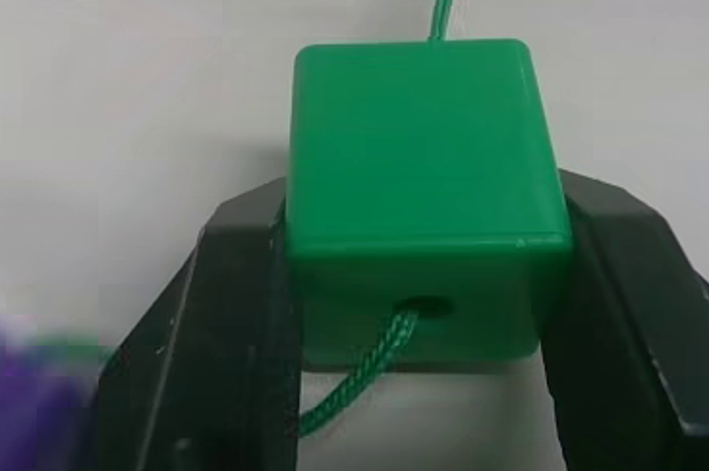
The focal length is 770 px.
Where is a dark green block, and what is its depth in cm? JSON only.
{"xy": [418, 186], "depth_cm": 7.9}
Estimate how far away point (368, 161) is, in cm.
8.1
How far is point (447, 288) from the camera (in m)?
0.08
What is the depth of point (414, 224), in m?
0.08
